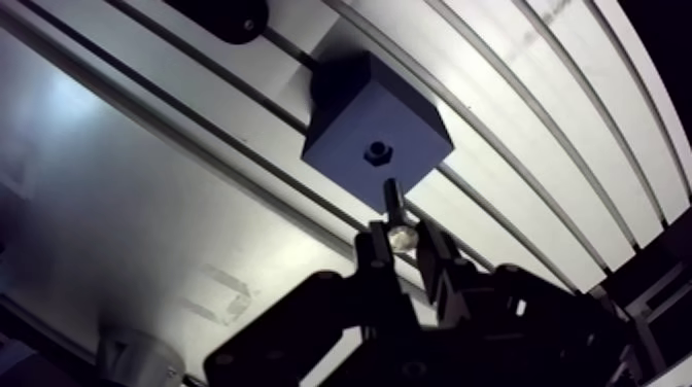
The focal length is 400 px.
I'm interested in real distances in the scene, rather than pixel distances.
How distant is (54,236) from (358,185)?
40.3 cm

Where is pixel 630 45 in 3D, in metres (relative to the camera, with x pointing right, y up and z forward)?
(0.264, 0.134, 0.255)

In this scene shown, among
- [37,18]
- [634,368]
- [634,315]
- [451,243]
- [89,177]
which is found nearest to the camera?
[451,243]

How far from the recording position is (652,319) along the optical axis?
202.7cm

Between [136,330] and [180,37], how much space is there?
0.429m

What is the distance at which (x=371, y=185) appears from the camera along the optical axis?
0.276 metres

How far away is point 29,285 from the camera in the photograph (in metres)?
0.486

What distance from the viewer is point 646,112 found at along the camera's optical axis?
28.8 cm

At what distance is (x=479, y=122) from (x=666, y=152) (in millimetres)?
233

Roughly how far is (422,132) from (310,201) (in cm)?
15.5

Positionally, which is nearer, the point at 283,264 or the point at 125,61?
the point at 125,61

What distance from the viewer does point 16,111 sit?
31.3 cm

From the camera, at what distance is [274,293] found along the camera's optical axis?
1.439 ft

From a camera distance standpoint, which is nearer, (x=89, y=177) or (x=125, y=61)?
(x=125, y=61)

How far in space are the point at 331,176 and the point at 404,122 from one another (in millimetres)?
63

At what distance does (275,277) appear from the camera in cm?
42.3

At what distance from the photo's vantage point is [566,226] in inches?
14.78

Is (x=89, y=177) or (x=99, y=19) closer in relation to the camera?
(x=99, y=19)

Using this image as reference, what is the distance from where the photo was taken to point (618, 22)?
246mm

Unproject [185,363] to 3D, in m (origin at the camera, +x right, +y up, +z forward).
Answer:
(-0.228, -0.262, 0.552)

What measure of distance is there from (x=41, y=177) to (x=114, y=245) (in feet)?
0.396

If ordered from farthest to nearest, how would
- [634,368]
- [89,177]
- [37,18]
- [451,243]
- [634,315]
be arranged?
[634,315], [634,368], [89,177], [37,18], [451,243]

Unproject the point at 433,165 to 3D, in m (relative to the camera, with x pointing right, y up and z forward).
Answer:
(0.069, 0.022, 0.263)
